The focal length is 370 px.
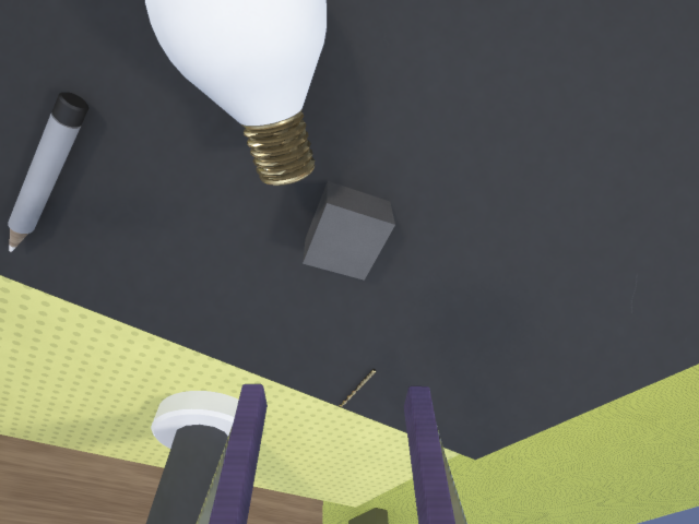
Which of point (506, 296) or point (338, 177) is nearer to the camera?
point (338, 177)

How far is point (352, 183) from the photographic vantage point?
0.660 feet

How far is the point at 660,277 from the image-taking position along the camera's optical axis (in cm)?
25.4

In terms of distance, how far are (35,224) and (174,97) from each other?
0.113 meters

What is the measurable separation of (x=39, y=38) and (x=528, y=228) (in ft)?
0.844

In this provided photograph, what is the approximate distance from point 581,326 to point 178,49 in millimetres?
311

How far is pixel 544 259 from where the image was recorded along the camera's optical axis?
0.240 meters

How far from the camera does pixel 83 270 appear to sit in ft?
0.771

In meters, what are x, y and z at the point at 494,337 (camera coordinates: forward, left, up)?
(0.291, -0.114, -0.060)

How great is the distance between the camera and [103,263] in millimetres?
232

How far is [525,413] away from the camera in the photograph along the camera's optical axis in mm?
371

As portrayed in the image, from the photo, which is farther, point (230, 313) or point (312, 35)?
point (230, 313)

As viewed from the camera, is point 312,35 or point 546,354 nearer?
point 312,35

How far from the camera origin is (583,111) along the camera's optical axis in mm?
180

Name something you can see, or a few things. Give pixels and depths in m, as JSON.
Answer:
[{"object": "bulb", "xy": [251, 69], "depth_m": 0.114}, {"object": "block", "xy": [347, 231], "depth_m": 0.193}, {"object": "marker", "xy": [46, 164], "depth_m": 0.177}]

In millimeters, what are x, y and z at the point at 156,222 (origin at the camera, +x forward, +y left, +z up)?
(213, 111, 23)

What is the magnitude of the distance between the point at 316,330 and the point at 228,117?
6.36 inches

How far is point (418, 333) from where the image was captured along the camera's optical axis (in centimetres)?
28.5
